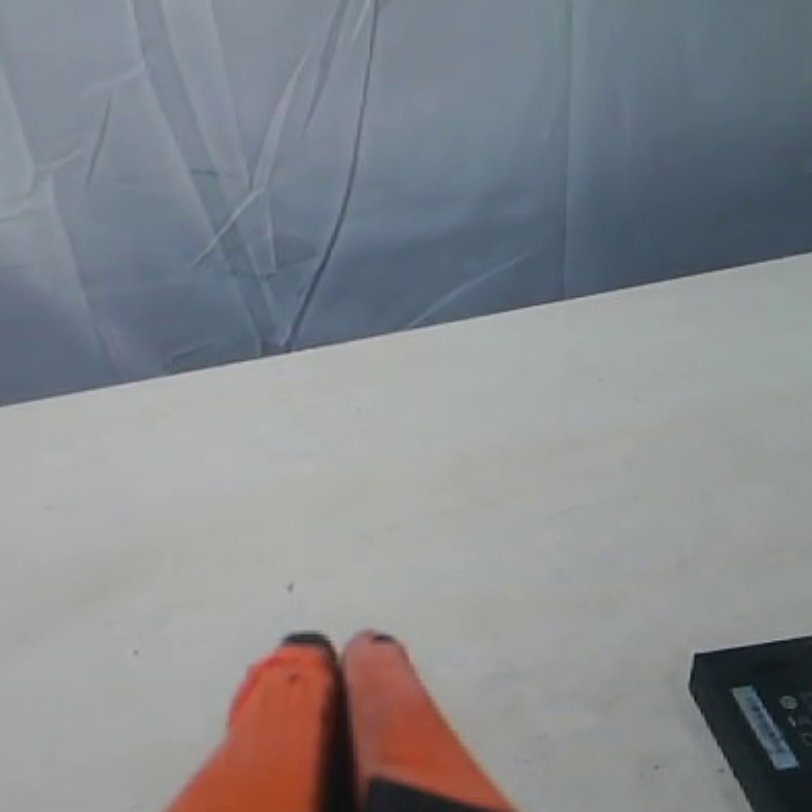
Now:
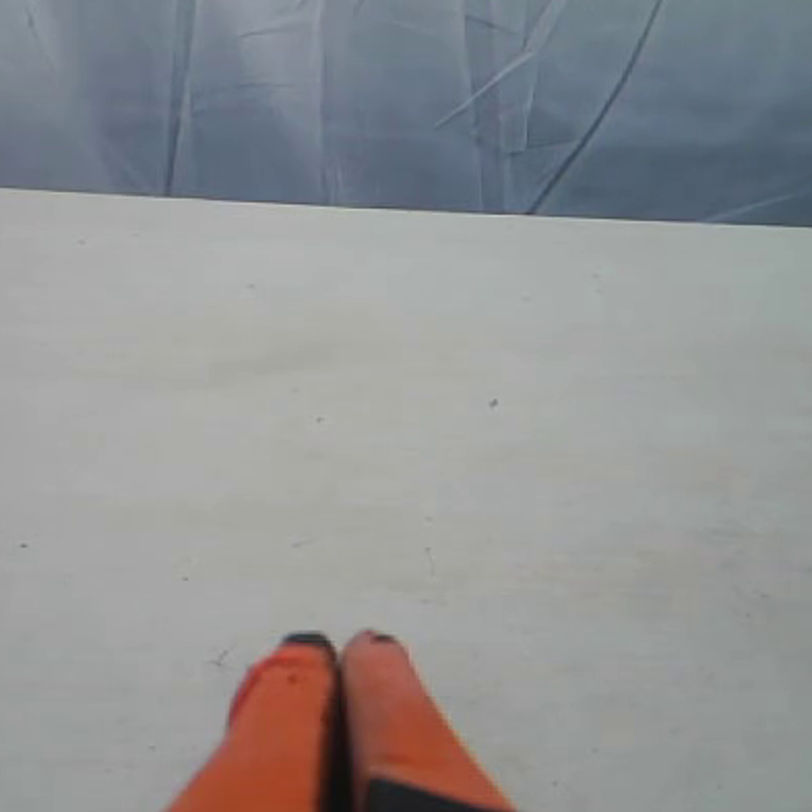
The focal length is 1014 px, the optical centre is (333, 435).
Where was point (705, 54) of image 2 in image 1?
[413, 159]
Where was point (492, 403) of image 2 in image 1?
[289, 586]
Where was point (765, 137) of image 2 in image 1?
[484, 215]
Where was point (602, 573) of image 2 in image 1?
hidden
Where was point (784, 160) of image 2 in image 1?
[505, 230]
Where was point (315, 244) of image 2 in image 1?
[100, 438]
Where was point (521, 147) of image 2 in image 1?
[274, 269]
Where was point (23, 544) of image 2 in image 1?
out of view
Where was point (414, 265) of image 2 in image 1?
[196, 439]
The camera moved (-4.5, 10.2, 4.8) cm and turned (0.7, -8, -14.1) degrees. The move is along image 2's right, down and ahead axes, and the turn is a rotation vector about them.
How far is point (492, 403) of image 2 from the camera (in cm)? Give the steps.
Match in image 1: (289, 586)
Lens distortion: small
Without the rotation = (289, 586) rotated by (-0.7, 8, 14.1) degrees = (392, 601)
Disparity in y = 601 - 403 = 198 px
Pixels from centre = 601 - 435 = 166 px
Depth = (focal length * move down - pixels from centre * move ahead) / disparity = (1014 * 10.2 - 166 * 4.8) / 198 = (10342.8 - 796.8) / 198 = 9546 / 198 = 48.2 cm
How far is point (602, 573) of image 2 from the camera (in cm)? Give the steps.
Match in image 1: hidden, so can't triangulate
Depth by eye: about 38.8 cm
